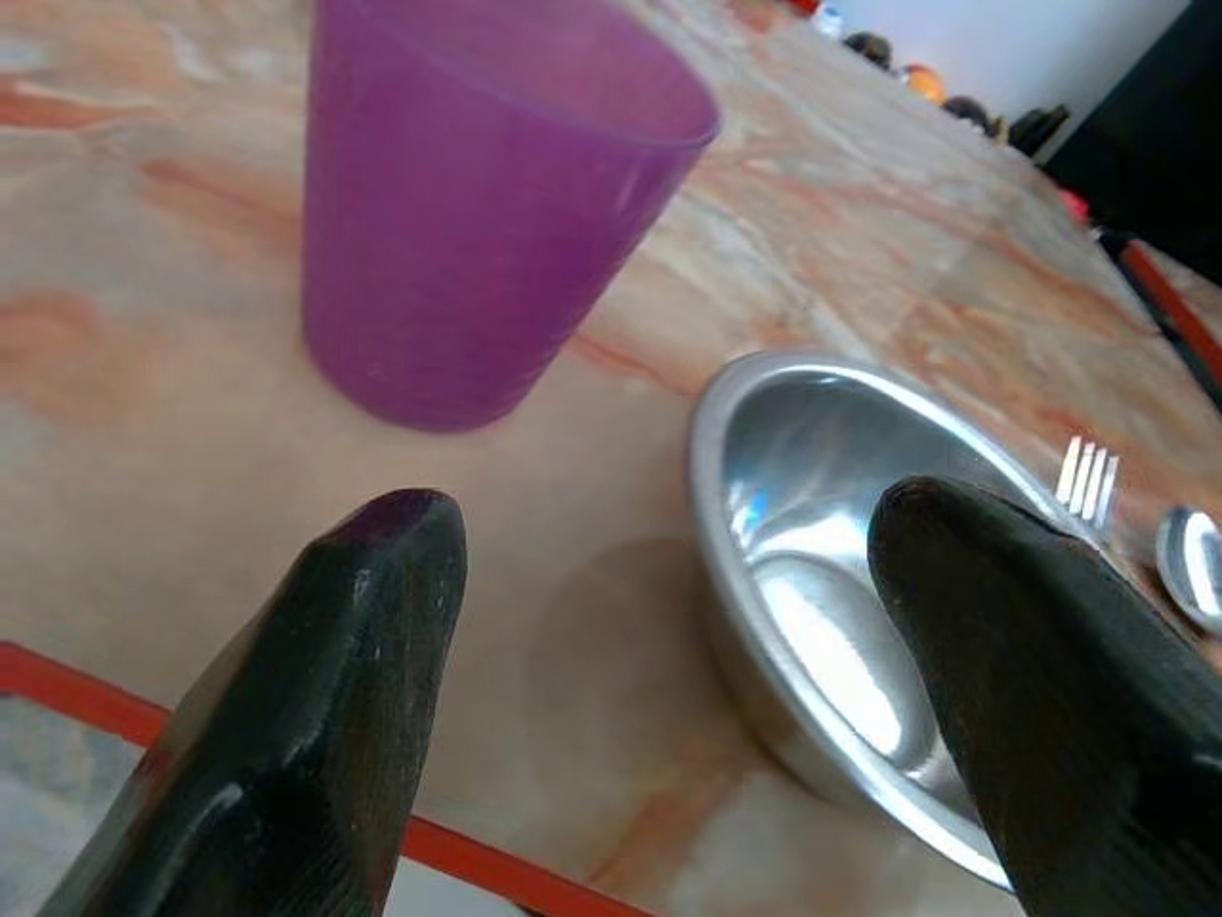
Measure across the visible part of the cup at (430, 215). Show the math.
Real span ≈ 6.3 cm
Opposite edges: (304, 215), (659, 215)
Span in pixels = 659 − 304 = 355 px
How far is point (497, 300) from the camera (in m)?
0.136
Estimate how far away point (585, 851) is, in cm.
12.7
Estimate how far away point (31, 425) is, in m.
0.129
